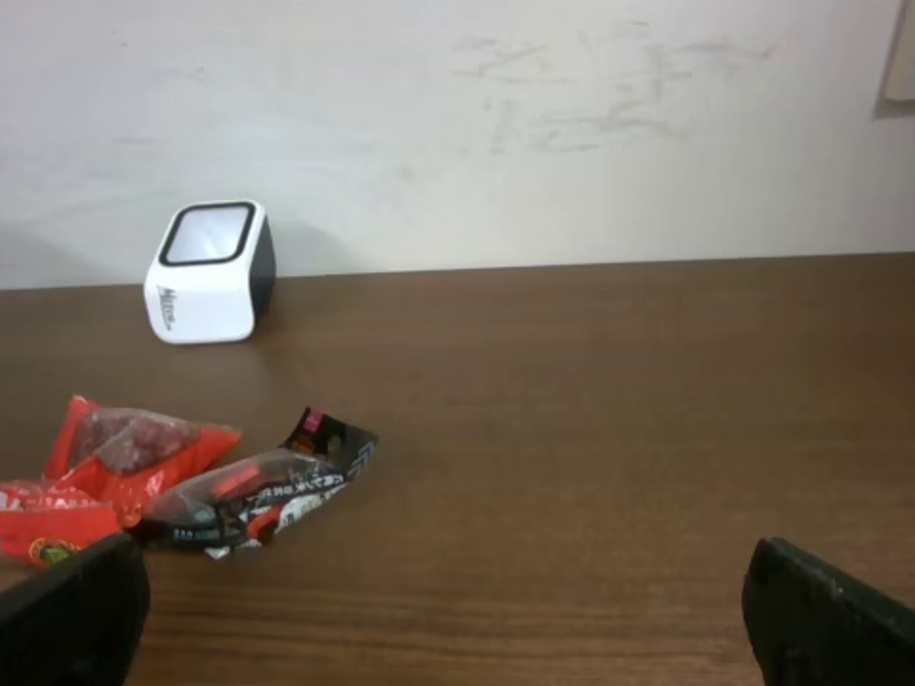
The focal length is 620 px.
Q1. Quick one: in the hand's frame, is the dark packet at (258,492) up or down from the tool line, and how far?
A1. Go 5.3 inches down.

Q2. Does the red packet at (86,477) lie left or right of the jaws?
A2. From what I can see, left.

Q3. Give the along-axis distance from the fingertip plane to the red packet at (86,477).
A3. 7.4 inches along the approach axis.

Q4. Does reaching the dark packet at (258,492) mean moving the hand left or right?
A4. Left, I think.

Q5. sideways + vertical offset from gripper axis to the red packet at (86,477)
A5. It's 7.3 inches left and 5.0 inches down in the gripper's frame.

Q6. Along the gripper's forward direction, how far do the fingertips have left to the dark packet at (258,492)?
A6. 7.3 inches along the approach axis.

